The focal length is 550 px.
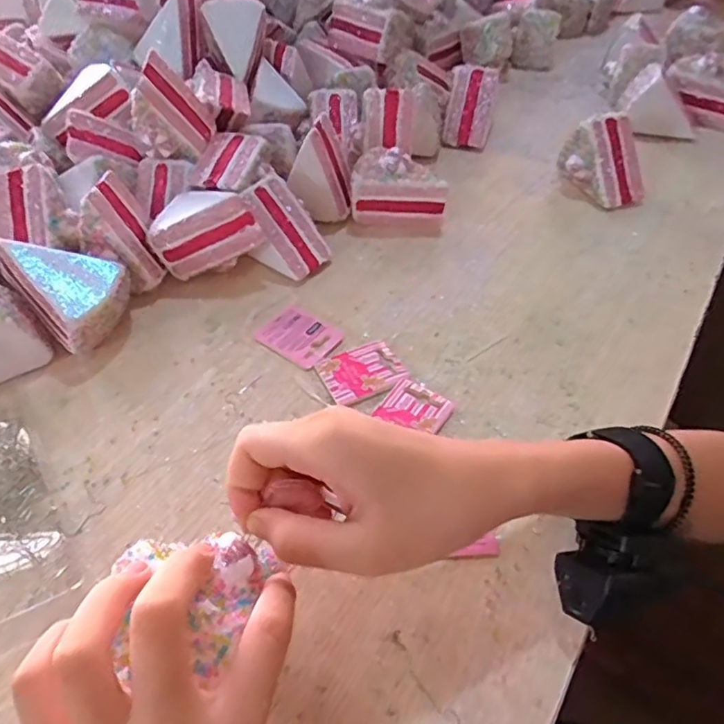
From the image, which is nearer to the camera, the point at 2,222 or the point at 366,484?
the point at 366,484

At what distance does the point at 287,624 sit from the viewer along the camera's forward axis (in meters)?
0.21

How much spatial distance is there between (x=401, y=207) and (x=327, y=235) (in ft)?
0.24

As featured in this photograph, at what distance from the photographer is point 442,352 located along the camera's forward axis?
433 mm

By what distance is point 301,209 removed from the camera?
1.628ft

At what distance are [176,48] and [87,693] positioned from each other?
1.974 ft

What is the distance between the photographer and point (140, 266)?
0.45m

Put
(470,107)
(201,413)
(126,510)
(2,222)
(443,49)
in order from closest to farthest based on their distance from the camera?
(126,510)
(201,413)
(2,222)
(470,107)
(443,49)

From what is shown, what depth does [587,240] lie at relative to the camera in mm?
522

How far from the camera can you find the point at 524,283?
48.5 cm

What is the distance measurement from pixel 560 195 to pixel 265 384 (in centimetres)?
37.3

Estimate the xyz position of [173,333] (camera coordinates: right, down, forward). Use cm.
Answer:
(-15.2, -2.3, 44.6)

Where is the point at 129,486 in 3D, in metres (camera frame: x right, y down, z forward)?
(-0.150, 0.080, 0.356)

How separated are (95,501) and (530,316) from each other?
1.150ft

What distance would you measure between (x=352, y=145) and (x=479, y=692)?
1.616ft

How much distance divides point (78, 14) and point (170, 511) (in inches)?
23.69

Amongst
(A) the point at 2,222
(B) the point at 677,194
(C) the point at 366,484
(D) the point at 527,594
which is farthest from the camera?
(B) the point at 677,194

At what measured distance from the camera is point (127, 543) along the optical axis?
0.33 metres

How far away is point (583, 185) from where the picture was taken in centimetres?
56.3

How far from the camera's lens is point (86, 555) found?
322 mm

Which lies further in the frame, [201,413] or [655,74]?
[655,74]

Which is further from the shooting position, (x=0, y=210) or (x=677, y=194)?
(x=677, y=194)

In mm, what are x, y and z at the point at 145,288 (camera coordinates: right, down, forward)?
(-182, -62, 467)
